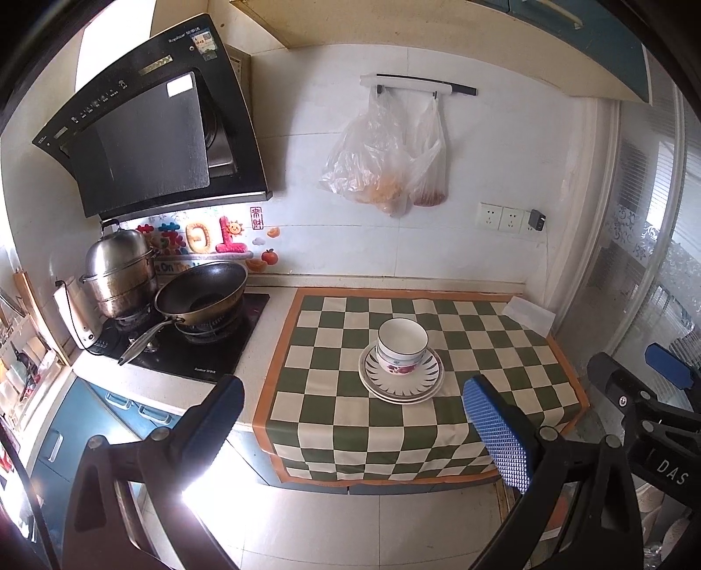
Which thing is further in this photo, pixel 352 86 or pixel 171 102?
pixel 352 86

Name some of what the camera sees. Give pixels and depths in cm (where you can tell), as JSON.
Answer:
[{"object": "steel steamer pot", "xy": [119, 272]}, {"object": "stove", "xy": [192, 337], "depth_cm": 69.7}, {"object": "green-and-cream checked cloth", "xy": [334, 350], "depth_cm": 70.1}, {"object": "white bowl", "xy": [401, 346], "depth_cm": 57.2}, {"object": "folded white paper", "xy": [528, 314], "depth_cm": 80.0}, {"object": "dark wok", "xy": [202, 294], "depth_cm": 78.7}]

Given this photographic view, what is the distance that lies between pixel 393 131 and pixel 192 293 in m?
0.771

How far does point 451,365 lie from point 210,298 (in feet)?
2.459

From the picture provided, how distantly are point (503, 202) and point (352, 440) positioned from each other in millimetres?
819

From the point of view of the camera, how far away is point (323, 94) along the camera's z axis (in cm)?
58.6

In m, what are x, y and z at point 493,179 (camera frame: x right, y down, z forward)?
(0.447, -0.373, 0.695)

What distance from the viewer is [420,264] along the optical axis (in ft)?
2.947

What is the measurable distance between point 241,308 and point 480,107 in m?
0.947

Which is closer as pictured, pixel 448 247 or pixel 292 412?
pixel 292 412

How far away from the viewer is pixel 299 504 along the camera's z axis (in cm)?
91.3

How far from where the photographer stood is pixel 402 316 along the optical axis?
0.822 metres

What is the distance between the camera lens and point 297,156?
0.701 metres

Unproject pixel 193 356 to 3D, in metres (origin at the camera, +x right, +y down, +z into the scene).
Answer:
(-0.447, 0.163, 0.658)

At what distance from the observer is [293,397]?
57.4 centimetres

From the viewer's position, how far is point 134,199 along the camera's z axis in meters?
0.593

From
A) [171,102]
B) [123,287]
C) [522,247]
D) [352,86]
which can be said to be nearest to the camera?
[171,102]

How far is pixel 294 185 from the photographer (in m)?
0.757
